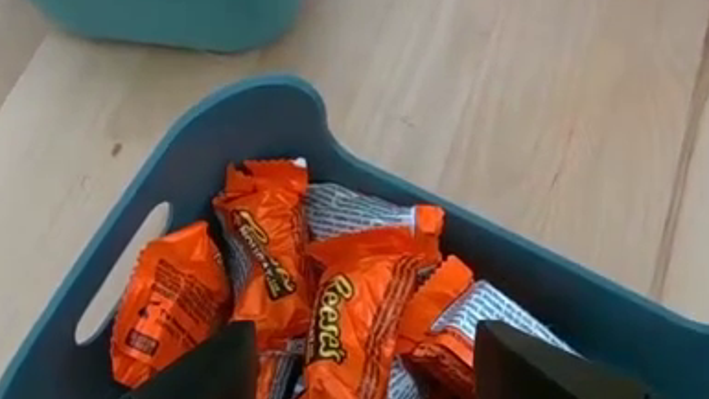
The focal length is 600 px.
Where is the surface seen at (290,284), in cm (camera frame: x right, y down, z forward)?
(-2.1, 2.7, 18.8)

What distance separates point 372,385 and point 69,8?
195mm

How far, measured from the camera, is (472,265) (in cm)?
21.0

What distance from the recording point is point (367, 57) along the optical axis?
0.278 m

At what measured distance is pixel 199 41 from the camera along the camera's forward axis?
256mm

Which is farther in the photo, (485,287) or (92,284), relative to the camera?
(485,287)

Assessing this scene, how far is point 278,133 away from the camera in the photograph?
0.193 metres

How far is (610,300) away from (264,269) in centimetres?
11.1

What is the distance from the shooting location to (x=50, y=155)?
248mm

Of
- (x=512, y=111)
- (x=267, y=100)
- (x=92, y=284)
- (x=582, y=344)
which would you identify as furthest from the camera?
(x=512, y=111)

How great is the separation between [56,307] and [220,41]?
0.147 m

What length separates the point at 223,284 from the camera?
0.610 ft

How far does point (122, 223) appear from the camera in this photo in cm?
16.0

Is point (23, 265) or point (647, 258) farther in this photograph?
point (647, 258)

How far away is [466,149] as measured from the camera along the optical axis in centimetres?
26.4

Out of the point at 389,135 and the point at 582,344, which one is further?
the point at 389,135

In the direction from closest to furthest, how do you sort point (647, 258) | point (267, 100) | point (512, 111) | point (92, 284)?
1. point (92, 284)
2. point (267, 100)
3. point (647, 258)
4. point (512, 111)

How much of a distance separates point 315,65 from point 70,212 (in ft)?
0.406

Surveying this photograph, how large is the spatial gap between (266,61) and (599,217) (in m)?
0.160

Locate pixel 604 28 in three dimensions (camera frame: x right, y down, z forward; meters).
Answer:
(0.117, -0.080, 0.293)

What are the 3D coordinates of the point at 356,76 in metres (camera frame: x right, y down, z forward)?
(0.000, -0.055, 0.273)

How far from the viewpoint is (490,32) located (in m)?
0.288

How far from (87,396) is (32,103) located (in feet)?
0.479
